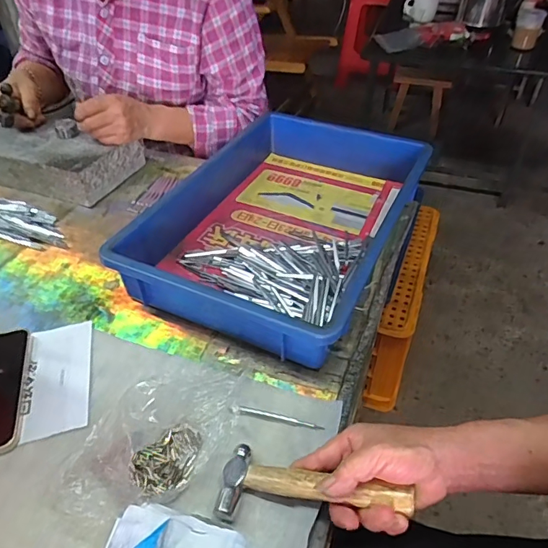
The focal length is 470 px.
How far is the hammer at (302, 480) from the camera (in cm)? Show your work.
Edges: (217, 495), (415, 490)
True size across the line of sight ≈ 16.0 cm
Size in pixels = sqrt((415 - 217)^2 + (495 - 490)^2) = 198 px
Distance = focal length * true size / size in pixels = 470 * 16.0 / 198 = 38.0 cm
